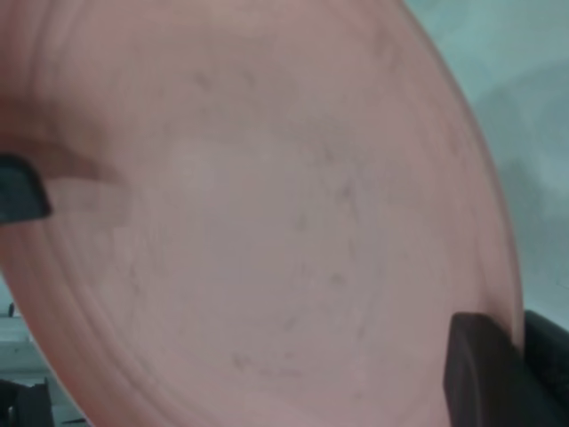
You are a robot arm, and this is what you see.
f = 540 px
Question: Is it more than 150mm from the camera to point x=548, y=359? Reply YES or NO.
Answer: NO

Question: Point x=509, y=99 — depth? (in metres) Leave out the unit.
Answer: 0.278

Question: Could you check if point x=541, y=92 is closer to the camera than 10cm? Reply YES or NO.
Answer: NO

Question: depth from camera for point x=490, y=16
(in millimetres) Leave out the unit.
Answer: 296

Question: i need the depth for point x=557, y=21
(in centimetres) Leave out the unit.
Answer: 26.2

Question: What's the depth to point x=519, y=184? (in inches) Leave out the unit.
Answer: 10.5

